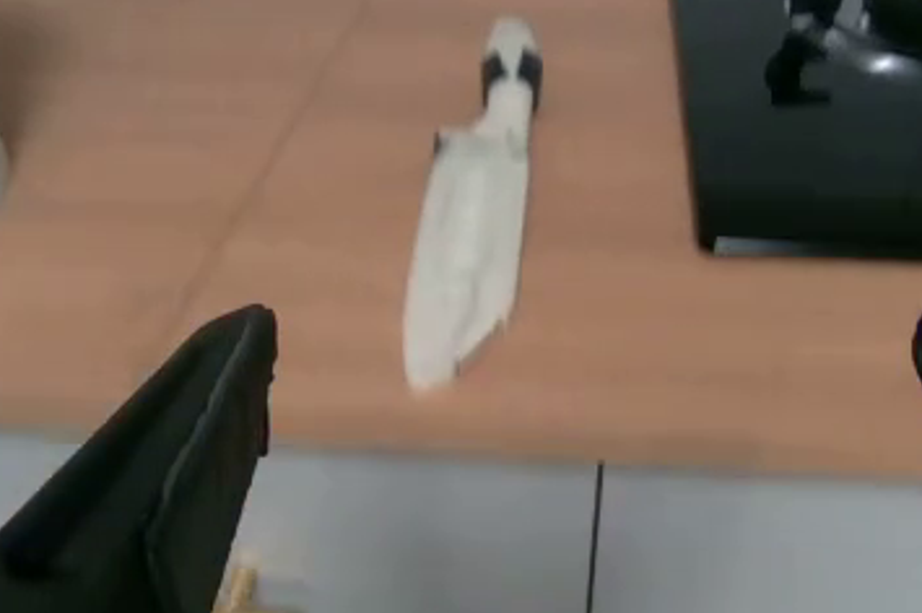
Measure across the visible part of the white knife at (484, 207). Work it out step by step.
Physical size ≈ 4.3 cm
Opposite edges: (425, 197), (522, 214)
Size in the image = √((522 − 425)² + (214 − 197)²) = 98 px
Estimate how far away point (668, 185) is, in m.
0.387
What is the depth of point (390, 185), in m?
0.383
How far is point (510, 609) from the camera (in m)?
0.400
